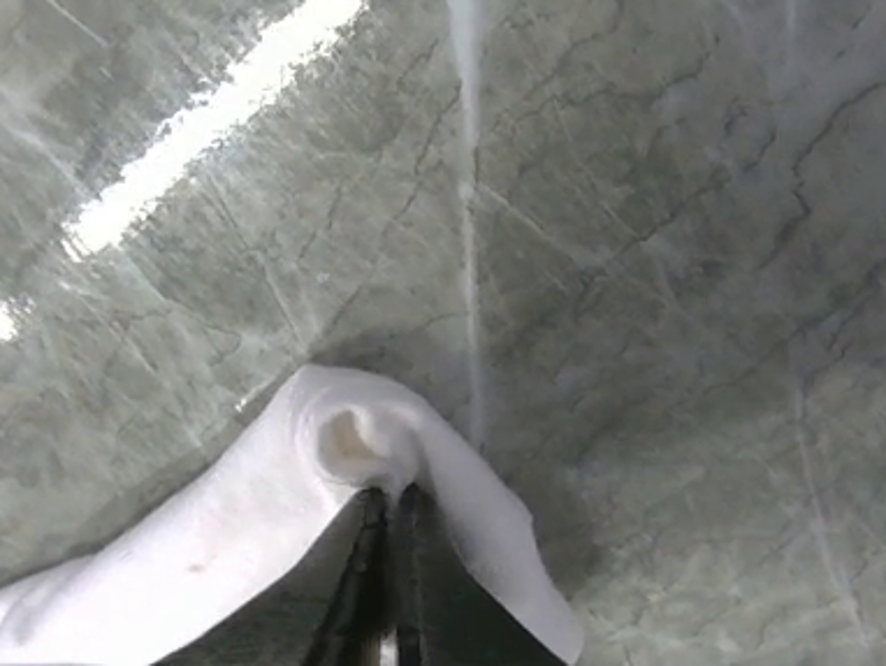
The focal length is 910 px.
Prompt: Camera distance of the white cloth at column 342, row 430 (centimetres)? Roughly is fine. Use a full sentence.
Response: The distance from the camera to the white cloth at column 342, row 430 is 14 cm.

